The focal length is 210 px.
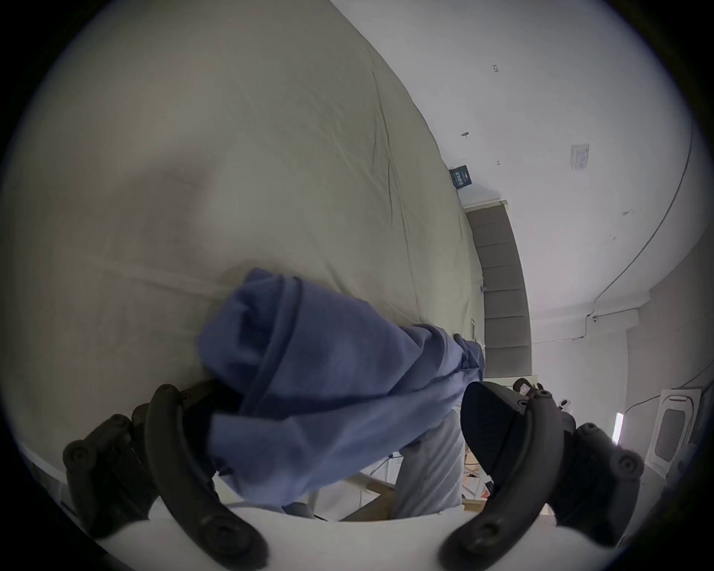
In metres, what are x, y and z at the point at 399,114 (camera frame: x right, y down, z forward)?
(0.089, -0.362, 0.341)

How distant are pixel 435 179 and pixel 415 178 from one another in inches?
8.76

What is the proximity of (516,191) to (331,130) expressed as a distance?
1569mm

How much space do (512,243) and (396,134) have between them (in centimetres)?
116.9

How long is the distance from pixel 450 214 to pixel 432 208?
265 mm

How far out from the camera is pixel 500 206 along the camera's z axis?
3.801 feet

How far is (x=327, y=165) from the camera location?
13.5cm

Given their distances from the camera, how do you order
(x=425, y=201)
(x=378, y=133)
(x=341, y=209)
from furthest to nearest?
(x=425, y=201) → (x=378, y=133) → (x=341, y=209)

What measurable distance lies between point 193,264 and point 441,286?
370 mm

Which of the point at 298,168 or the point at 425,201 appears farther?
the point at 425,201

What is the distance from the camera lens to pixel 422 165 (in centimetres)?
39.5

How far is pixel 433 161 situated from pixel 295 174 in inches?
23.56

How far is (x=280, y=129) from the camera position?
100mm

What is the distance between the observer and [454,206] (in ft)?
2.484

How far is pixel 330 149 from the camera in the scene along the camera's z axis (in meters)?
0.139

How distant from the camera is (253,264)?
0.085 m

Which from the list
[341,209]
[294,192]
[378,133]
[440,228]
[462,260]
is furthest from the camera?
[462,260]

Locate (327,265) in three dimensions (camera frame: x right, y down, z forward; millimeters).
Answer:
(-18, -12, 125)

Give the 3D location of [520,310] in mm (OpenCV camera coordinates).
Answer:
(885, 132, 920)

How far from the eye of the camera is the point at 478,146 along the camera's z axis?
0.878 meters

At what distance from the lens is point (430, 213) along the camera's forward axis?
0.367m

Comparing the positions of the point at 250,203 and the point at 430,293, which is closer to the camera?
the point at 250,203
